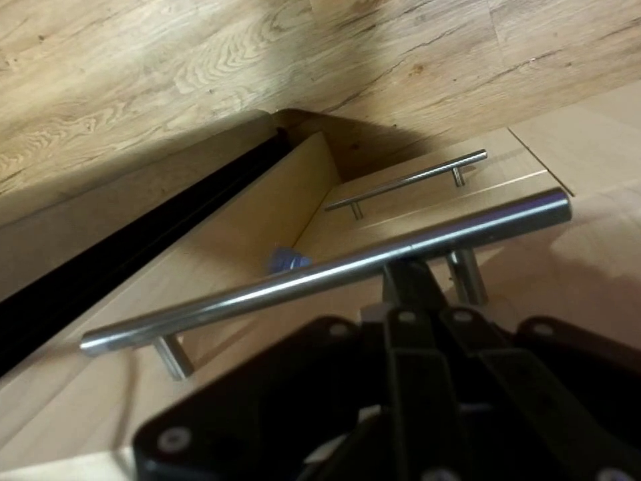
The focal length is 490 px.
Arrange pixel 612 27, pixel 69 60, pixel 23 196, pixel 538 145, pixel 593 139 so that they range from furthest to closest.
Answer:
pixel 69 60 > pixel 612 27 > pixel 538 145 > pixel 593 139 > pixel 23 196

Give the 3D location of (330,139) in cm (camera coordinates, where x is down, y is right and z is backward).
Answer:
(-19.3, 1.8, -93.9)

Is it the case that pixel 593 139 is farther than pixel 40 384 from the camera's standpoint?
Yes

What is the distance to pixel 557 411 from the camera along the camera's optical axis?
0.086 m

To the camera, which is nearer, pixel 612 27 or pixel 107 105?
pixel 612 27

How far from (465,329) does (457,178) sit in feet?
1.617

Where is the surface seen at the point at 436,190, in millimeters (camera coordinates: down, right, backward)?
(-61, 141, -596)

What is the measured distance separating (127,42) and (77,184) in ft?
2.202

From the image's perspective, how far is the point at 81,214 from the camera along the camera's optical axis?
14.71 inches

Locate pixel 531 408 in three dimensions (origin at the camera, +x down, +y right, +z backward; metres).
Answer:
(0.030, 0.037, -0.087)

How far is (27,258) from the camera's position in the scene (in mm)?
317

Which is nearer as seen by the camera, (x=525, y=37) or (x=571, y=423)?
(x=571, y=423)

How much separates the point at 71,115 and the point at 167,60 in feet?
0.836

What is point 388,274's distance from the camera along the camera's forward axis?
0.160 m

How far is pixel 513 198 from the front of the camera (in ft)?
1.569

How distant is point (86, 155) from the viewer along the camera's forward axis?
3.442 ft

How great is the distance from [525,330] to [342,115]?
2.746 ft

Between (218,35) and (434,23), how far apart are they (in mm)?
389

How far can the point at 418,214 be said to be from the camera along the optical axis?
21.18 inches

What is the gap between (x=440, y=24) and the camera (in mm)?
834

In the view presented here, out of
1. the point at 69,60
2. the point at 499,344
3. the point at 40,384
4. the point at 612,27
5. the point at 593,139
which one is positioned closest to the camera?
the point at 499,344

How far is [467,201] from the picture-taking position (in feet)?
1.691

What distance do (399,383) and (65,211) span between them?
339 mm
